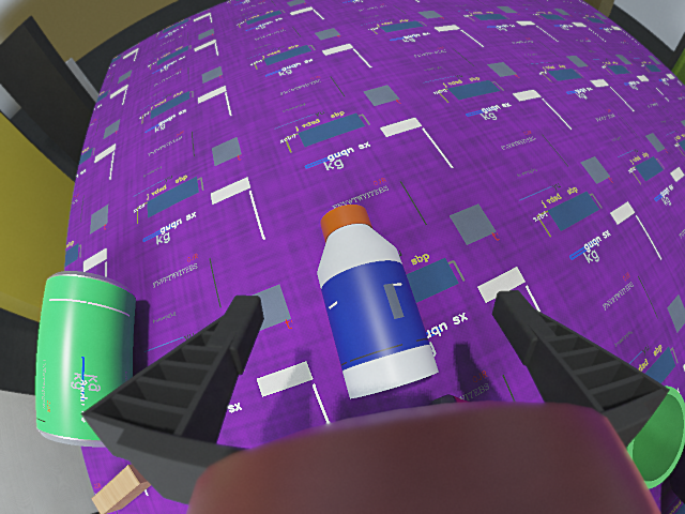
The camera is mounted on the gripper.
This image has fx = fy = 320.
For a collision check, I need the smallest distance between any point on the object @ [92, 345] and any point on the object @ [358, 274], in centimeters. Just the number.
13.5

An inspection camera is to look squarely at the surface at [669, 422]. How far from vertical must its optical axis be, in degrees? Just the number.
85

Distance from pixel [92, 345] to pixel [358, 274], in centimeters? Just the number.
16.5

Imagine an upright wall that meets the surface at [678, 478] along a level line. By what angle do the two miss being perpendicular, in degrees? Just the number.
68

